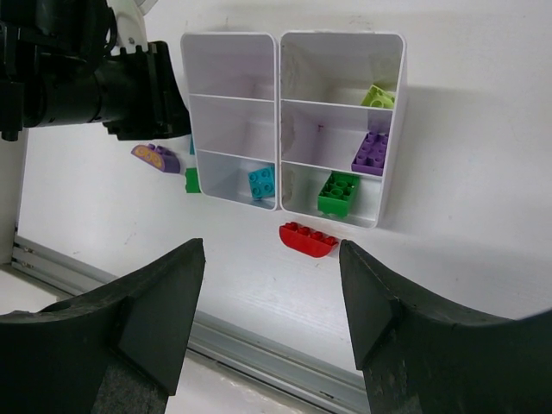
Input: To increase the gap between the teal brick located at column 262, row 181 and the purple brick located at column 372, row 151 by moving only the teal brick located at column 262, row 181, do I sweep it left or right in the image?
Output: Left
Input: Is the green brick located at column 338, row 191 in the direction the gripper goes when it moves left in the camera image?
Output: No
Input: Suppose wrapping paper unrolled sideways across the frame reached the purple brick located at column 372, row 151 first and the teal brick located at column 262, row 181 second. Which edge, left or right, did it start at?
Output: Right
